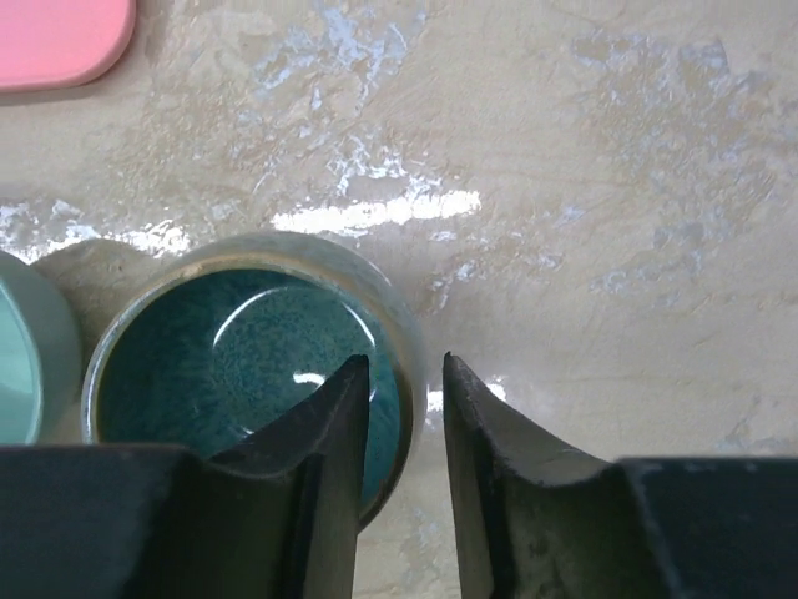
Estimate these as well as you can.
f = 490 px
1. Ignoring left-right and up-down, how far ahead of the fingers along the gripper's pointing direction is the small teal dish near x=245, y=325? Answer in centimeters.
2.9 centimeters in the pointing direction.
